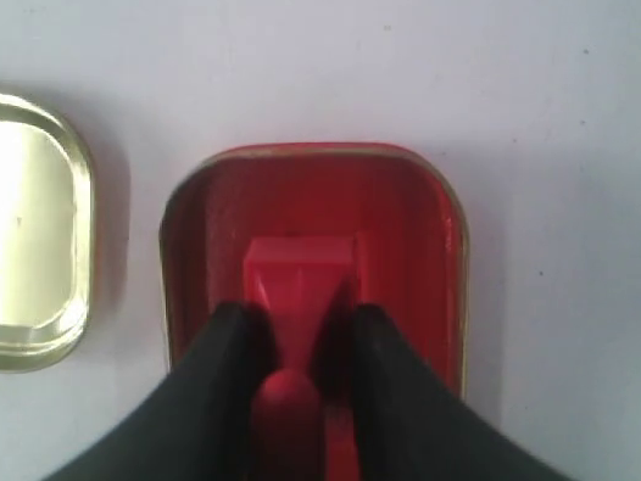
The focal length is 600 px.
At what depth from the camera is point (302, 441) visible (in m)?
0.099

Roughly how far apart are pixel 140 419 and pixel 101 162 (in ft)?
0.379

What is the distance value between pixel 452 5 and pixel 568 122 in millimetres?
47

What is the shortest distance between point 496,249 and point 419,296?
2.7cm

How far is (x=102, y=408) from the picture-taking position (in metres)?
0.196

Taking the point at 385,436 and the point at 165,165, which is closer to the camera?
the point at 385,436

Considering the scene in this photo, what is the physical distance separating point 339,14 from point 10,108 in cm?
10.0

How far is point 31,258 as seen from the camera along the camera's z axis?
18.4 centimetres

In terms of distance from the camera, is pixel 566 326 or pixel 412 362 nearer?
pixel 412 362

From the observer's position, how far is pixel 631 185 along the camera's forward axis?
17.8 cm

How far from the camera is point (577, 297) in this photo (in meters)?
0.186

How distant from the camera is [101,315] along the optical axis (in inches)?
7.42

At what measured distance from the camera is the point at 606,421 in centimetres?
19.3

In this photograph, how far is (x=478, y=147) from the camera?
6.95 inches

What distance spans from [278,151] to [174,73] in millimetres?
38

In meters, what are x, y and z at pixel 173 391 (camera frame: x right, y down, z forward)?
(-0.022, 0.022, 0.089)

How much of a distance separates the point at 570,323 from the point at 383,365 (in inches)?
4.52

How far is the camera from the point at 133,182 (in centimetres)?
17.9

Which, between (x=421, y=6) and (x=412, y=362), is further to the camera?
(x=421, y=6)

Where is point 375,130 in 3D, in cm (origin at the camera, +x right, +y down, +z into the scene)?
(1.6, -3.2, 17.6)

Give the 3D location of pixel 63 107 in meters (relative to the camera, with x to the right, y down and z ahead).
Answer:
(-0.076, -0.040, 0.175)
